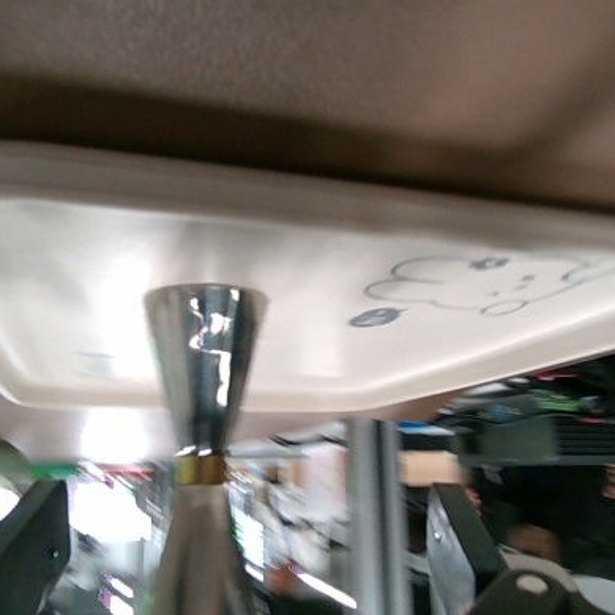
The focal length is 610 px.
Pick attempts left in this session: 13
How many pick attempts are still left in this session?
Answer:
There are 13 pick attempts left.
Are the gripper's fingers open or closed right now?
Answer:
Open
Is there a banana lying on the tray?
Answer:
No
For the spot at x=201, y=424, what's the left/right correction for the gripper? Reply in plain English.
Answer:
0.7 inches to the left or so.
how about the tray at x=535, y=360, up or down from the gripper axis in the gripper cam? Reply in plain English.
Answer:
It's up.
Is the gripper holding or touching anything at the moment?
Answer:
It doesn't appear to be holding or touching anything.
